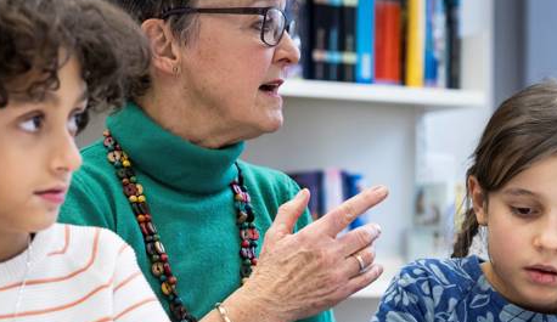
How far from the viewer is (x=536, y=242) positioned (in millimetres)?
1492

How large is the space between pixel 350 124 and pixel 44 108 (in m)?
2.48

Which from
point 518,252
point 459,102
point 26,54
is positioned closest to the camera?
point 26,54

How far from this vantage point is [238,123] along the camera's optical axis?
184 centimetres

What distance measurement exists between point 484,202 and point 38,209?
0.62 meters

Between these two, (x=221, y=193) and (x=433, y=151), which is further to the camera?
(x=433, y=151)

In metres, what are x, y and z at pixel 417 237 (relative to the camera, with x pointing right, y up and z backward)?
(0.39, -0.21, -3.59)

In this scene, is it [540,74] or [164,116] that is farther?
[540,74]

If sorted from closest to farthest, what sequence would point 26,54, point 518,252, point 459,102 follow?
point 26,54, point 518,252, point 459,102

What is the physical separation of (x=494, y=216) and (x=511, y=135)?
0.33ft

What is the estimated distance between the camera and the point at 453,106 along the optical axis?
11.6 feet

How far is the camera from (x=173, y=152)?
69.8 inches

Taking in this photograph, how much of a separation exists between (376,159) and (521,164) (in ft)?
7.08

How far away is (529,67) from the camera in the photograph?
3.77 metres

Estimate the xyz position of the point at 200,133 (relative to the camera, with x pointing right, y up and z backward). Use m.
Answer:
(-0.11, 0.04, -1.83)

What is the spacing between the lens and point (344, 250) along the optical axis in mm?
1670

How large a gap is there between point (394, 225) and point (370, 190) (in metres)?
2.13

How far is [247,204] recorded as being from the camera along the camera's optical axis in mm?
1860

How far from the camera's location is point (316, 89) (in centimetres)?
329

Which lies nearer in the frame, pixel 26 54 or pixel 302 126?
pixel 26 54

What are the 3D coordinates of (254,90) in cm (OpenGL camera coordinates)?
(-3, 10, -186)

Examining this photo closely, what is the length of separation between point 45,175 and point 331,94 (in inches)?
83.9

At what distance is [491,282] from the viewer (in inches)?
62.9
